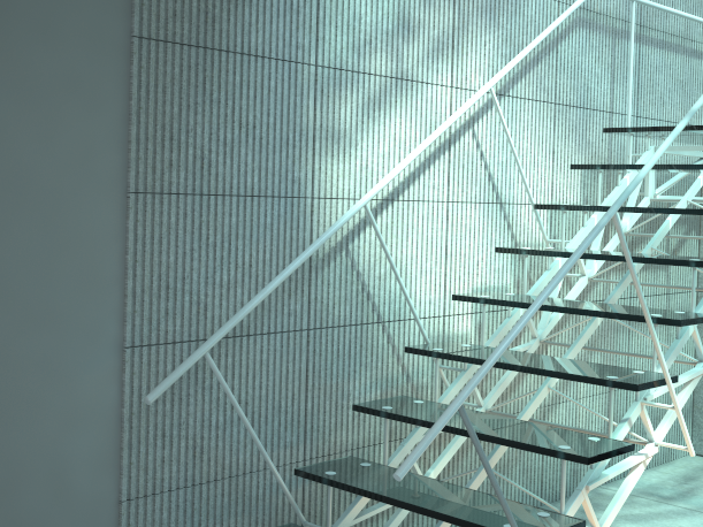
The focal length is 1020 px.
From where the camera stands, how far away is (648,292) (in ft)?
15.3

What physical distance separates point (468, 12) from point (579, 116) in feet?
2.69

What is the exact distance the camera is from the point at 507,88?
380 cm

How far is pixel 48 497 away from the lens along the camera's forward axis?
2.56 metres

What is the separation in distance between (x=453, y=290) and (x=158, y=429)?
129 centimetres

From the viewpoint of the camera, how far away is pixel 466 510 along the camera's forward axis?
104 inches

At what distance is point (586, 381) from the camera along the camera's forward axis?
2.84 metres

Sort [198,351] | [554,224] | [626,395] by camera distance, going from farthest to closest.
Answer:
[626,395] → [554,224] → [198,351]

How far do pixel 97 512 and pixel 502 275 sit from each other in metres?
1.80

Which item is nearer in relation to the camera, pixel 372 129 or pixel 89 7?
pixel 89 7

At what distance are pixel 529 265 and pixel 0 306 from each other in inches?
85.3

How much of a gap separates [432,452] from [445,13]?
5.04 feet

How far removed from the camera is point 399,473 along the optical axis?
6.60ft

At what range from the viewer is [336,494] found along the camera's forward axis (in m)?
3.27

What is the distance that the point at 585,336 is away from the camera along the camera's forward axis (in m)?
3.29

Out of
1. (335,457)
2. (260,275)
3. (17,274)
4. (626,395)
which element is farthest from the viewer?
(626,395)

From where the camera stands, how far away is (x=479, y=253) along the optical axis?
372 cm

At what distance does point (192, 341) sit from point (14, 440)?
0.56 metres

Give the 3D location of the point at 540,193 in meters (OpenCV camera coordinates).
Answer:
(0.74, -0.27, 3.99)

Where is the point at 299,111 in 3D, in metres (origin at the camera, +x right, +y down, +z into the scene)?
(-0.16, -0.46, 3.06)

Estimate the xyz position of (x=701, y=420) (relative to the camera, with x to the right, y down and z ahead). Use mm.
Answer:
(1717, 770, 5010)

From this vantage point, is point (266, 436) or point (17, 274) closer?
point (17, 274)

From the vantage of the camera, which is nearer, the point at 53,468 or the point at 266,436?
the point at 53,468
